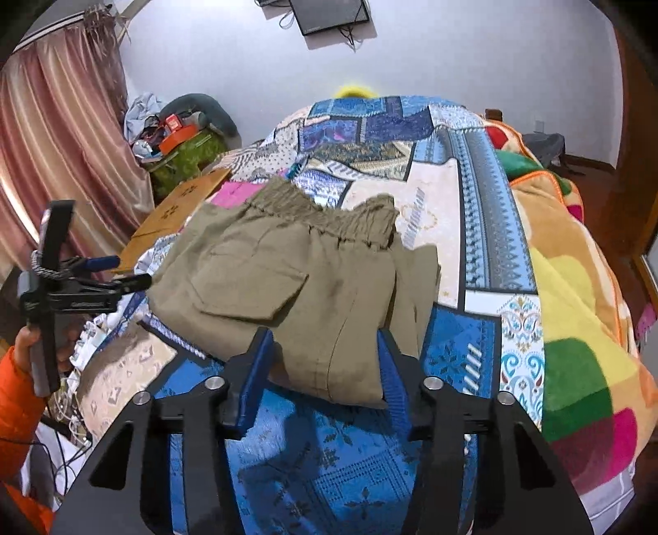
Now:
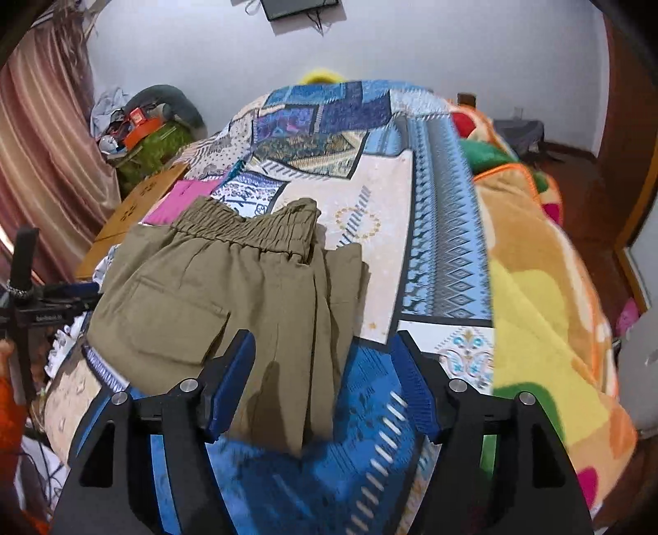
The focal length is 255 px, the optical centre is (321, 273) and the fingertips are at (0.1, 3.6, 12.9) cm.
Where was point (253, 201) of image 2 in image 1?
[324, 194]
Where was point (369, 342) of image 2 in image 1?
[445, 307]
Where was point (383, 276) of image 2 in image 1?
[447, 258]
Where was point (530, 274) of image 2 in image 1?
[562, 259]
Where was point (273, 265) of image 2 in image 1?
[352, 252]
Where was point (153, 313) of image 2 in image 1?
[229, 278]
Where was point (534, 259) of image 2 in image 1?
[565, 248]
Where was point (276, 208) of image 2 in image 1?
[348, 203]
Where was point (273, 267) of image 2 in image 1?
[352, 253]
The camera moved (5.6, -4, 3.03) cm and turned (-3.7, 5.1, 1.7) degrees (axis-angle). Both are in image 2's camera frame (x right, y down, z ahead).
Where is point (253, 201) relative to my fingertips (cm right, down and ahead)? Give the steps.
Same point in image 1: (324, 194)
Lens distortion: too large to triangulate
Depth by eye ≈ 30.7 cm
Right of the camera ≈ -8.6 cm
Down from the camera ≈ -9.1 cm
Offset = (right, down, depth) - fingertips = (-8.6, -9.1, 30.7) - (0.1, 3.6, 12.9) = (-8.7, -12.7, 17.8) cm
Between the fingers? no
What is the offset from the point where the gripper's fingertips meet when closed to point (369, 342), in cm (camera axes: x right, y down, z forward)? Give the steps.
Same point in image 1: (445, 307)
Lens distortion: small
With the camera's turn undone = (445, 307) rotated by (3.7, -5.1, -1.7) degrees = (418, 286)
Shift in y = 286 - 342 = -56 px
Pixels from centre = 286 - 273 = 13 px
Depth = (focal length · move down - pixels from centre · move ahead) / shift = (255 · (-4) - 13 · 3.03) / (-56) = (-1020 - 39.39) / (-56) = -1059.39 / (-56) = 18.9 cm
Right of the camera ≈ 3.7 cm
Down from the camera ≈ 5.4 cm
Offset = (right, down, depth) - fingertips = (3.7, 5.4, 18.9) - (0.1, 3.6, 12.9) = (3.6, 1.8, 6.0) cm
Between the fingers? no
